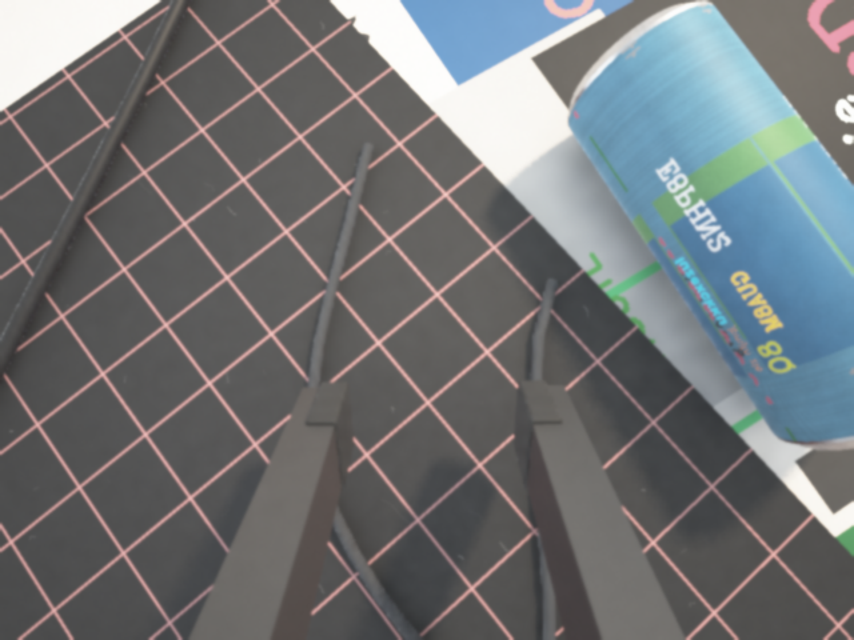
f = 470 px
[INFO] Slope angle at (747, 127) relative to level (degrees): 6
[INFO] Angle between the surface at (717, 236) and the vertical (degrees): 36
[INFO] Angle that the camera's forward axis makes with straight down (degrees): 10
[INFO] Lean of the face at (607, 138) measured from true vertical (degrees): 14
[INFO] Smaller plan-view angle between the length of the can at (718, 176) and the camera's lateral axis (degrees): 61
